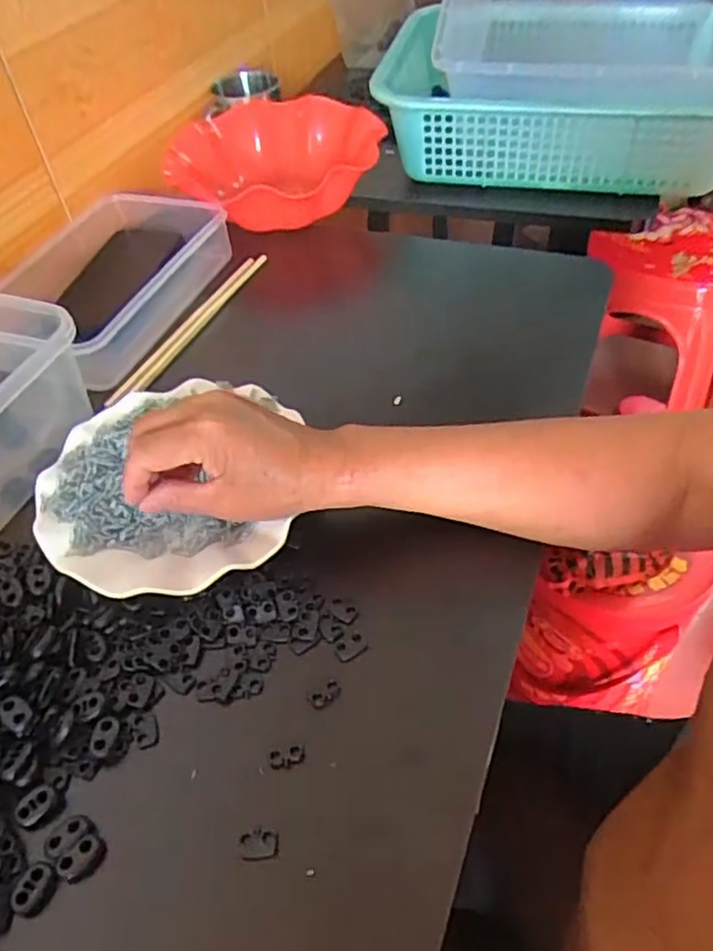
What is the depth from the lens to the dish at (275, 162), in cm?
74.8
